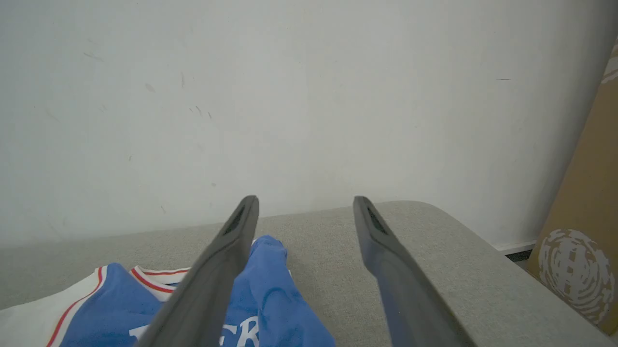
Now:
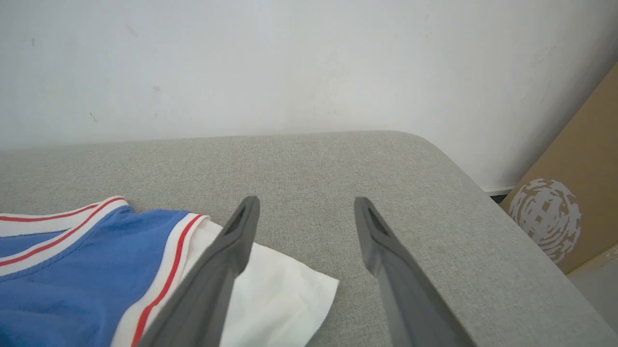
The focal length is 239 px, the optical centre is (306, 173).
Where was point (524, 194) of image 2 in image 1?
[548, 247]
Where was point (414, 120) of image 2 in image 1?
[421, 189]
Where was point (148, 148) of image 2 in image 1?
[208, 230]
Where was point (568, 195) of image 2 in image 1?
[590, 242]
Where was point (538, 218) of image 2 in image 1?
[569, 269]
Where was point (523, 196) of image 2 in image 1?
[548, 249]
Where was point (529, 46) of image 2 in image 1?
[504, 119]
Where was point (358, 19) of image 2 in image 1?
[360, 121]
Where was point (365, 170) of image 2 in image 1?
hidden
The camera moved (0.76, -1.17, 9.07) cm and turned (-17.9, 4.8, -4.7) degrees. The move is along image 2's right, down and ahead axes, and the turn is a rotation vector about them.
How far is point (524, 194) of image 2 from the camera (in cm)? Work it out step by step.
In image 1: (548, 247)
Lens distortion: too large to triangulate
Depth ~ 64.2 cm
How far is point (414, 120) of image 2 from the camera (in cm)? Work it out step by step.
In image 1: (421, 189)
Lens distortion: small
Without the rotation = (421, 189) rotated by (17.9, -4.8, 4.7) degrees = (401, 123)
Disparity in x = 401 - 414 = -13 px
Pixels from centre = 401 - 306 = 95 px
Depth = (focal length * move right - pixels from centre * move ahead) / disparity = (239 * 0.76 - 95 * 9.07) / (-13) = (181.64 - 861.65) / (-13) = -680.01 / (-13) = 52.3 cm
